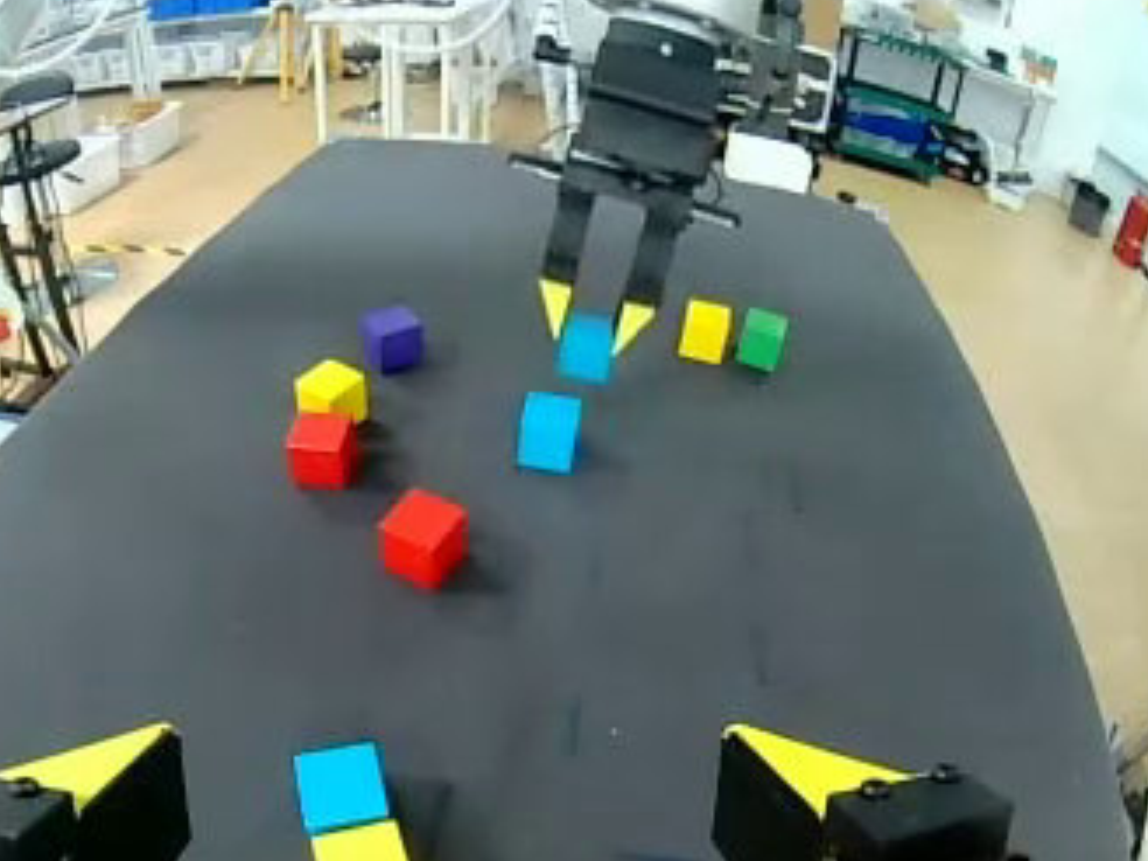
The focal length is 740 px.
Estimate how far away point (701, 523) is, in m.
0.385
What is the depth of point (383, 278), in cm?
57.1
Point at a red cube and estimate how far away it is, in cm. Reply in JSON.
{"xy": [428, 530], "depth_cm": 33.6}
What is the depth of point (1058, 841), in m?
0.234
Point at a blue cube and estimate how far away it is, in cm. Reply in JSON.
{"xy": [341, 782], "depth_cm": 24.4}
